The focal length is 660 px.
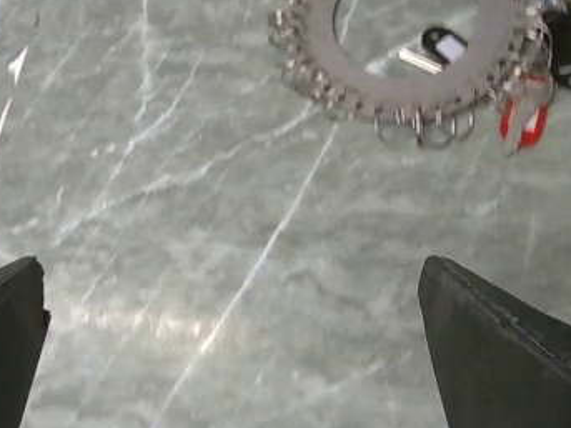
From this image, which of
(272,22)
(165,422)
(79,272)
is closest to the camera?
(165,422)

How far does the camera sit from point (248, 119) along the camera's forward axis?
0.392 metres

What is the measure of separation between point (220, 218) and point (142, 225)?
0.152 ft

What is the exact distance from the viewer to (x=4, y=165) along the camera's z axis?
40.1 centimetres

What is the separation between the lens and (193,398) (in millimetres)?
346

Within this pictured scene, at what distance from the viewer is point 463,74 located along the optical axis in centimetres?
38.4

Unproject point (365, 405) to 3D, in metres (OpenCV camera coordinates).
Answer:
(0.040, 0.097, 0.336)

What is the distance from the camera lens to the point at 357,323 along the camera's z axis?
0.348 metres

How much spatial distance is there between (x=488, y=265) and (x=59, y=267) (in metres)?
0.240

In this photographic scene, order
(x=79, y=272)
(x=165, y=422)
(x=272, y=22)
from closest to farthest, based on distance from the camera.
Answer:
(x=165, y=422), (x=79, y=272), (x=272, y=22)

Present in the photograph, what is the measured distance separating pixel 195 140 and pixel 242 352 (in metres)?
0.128

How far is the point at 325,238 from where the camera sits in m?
0.364

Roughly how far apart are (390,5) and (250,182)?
0.142 metres

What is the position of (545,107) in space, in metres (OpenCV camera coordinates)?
(0.146, -0.060, 0.372)

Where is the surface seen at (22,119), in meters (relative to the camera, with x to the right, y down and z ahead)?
(-0.169, -0.061, 0.410)

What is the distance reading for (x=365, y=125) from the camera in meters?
0.382

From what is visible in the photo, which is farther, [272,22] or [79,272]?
[272,22]

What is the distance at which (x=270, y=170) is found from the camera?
380mm

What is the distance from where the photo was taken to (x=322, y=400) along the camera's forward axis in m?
0.339

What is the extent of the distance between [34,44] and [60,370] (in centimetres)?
21.6

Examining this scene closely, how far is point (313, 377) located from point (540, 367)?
0.856ft

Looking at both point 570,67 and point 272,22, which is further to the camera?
point 272,22
